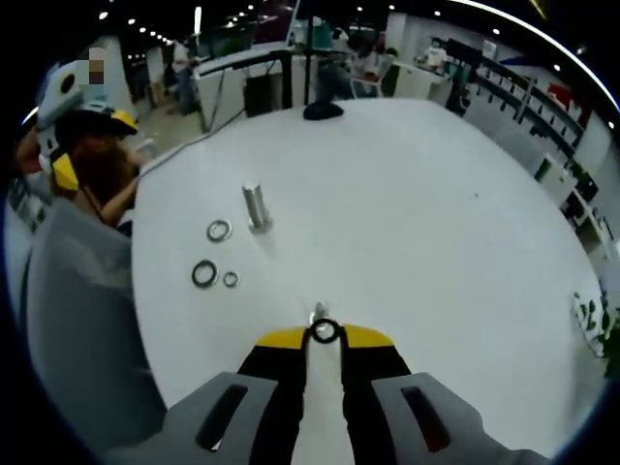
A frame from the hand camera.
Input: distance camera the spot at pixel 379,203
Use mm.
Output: Approximately 284 millimetres.
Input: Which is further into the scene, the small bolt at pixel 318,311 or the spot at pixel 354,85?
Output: The spot at pixel 354,85.
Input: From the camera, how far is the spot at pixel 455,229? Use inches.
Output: Approximately 10.5 inches.
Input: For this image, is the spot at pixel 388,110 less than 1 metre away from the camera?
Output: Yes.
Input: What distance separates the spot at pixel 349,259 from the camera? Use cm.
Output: Approximately 23.1 centimetres.
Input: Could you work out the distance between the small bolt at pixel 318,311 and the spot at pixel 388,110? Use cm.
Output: Approximately 62.7 centimetres.
